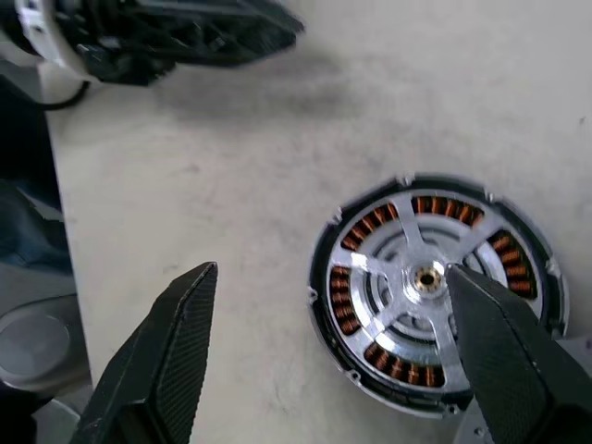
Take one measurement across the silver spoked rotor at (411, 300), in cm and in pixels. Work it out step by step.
Physical size ≈ 9.0 cm
Edges: (334, 359), (525, 216)
Size in the image = sqrt((525 - 334)^2 + (359 - 216)^2) = 239 px
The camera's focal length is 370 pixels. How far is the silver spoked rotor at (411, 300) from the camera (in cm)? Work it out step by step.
Depth = focal length * physical size / size in the image = 370 * 9.0 / 239 = 13.9 cm
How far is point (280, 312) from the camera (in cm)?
16.3
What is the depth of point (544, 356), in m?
0.066
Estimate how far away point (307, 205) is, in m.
0.181
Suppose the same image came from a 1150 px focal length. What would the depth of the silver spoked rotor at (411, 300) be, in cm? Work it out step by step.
Depth = focal length * physical size / size in the image = 1150 * 9.0 / 239 = 43.3 cm
